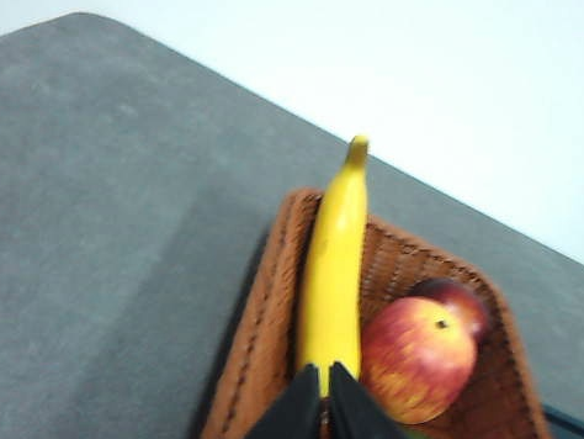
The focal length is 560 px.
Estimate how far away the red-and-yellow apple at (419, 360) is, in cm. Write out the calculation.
Real size ≈ 6.6 cm
Edge pixels: (378, 314), (453, 399)
Size in pixels = √((453 − 378)² + (399 − 314)²) = 113 px
Depth = focal length × real size / size in pixels = 560 × 6.6 / 113 = 32.7 cm
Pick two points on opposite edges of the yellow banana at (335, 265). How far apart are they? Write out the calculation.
Real size ≈ 3.6 cm
Edge pixels: (306, 264), (360, 267)
Size in pixels = √((360 − 306)² + (267 − 264)²) = 54 px
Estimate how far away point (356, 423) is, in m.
0.09
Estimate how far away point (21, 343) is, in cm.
27.9
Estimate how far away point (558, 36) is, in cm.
66.1
